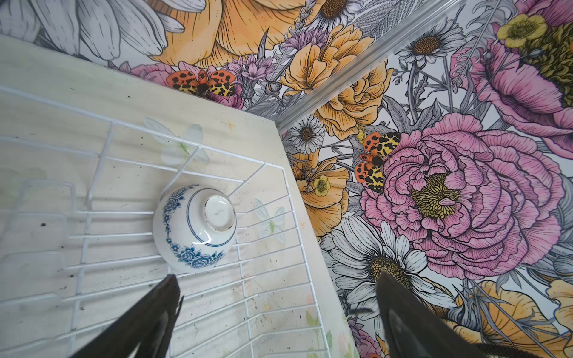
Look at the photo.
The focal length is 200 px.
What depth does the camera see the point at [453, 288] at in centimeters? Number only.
46.4

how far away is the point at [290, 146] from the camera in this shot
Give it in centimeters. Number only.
71.0

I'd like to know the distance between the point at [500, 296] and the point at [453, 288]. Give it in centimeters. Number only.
7.4

